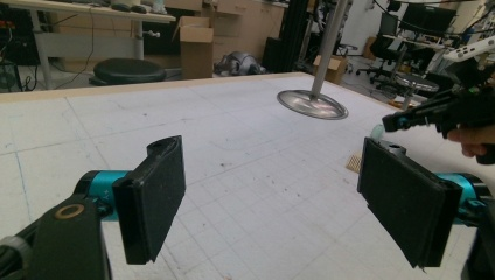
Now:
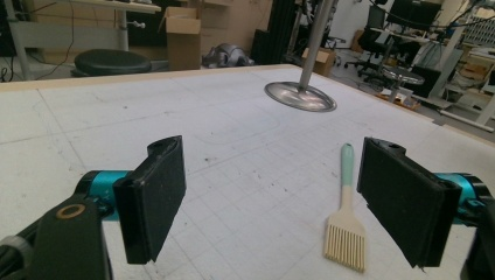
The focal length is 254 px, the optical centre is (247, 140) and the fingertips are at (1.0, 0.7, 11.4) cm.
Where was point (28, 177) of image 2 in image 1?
[61, 179]
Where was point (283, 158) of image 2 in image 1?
[295, 164]
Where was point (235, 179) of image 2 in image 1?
[249, 183]
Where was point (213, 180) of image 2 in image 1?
[228, 184]
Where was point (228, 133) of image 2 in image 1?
[242, 140]
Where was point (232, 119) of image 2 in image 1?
[246, 126]
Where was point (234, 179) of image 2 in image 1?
[248, 183]
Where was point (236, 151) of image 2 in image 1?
[250, 157]
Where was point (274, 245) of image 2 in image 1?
[288, 247]
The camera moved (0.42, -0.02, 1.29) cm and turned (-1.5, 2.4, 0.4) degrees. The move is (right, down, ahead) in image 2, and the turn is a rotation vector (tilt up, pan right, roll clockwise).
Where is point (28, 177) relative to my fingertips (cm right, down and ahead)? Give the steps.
Match in image 1: (61, 179)
Lens distortion: small
Corrected for the turn = (61, 179) rotated by (1.5, -2.4, -0.4) degrees = (45, 175)
Disparity in x = 45 − 28 = 17 px
Pixels from centre = 45 − 247 = -202 px
Depth = (focal length × move right − pixels from centre × move ahead) ÷ disparity = (254 × 0.42 − (-202) × 1.29) ÷ 17 = (106.68 − (-260.58)) ÷ 17 = 367.26 ÷ 17 = 21.6 cm
Right of the camera ≈ -18.8 cm
Down from the camera ≈ 3.3 cm
From the fingertips = (right, down, depth) − fingertips = (-18.8, 3.3, 21.6) − (1.0, 0.7, 11.4) = (-19.8, 2.6, 10.2) cm
Would the fingertips close on that exact spot? no
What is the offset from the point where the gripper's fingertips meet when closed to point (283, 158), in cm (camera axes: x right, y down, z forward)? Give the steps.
Match in image 1: (295, 164)
Lens distortion: small
Corrected for the turn = (295, 164) rotated by (1.5, -2.4, -0.4) degrees = (284, 157)
Disparity in x = 284 − 283 = 1 px, too small to triangulate
Estimated depth ≈ 30.6 cm
Right of the camera = (x − centre x) × depth ÷ focal length = (283 − 247) × 30.6 ÷ 254 = 4.3 cm
Down from the camera = (y − centre y) × depth ÷ focal length = (158 − 140) × 30.6 ÷ 254 = 2.2 cm
From the fingertips = (right, down, depth) − fingertips = (4.3, 2.2, 30.6) − (1.0, 0.7, 11.4) = (3.3, 1.5, 19.2) cm
Would the fingertips close on that exact spot? no
